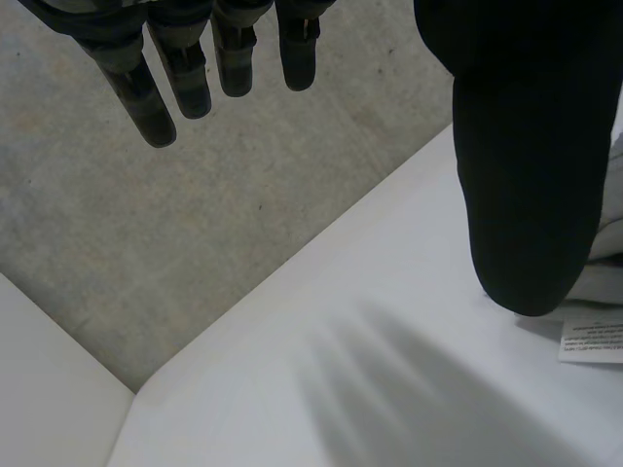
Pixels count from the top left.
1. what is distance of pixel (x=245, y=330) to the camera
51.9 centimeters
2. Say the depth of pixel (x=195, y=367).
53.2 centimeters
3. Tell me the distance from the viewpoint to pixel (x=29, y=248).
57.4 centimeters
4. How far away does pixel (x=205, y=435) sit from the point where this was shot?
35.9 centimeters
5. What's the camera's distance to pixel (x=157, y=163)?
59.8 centimeters
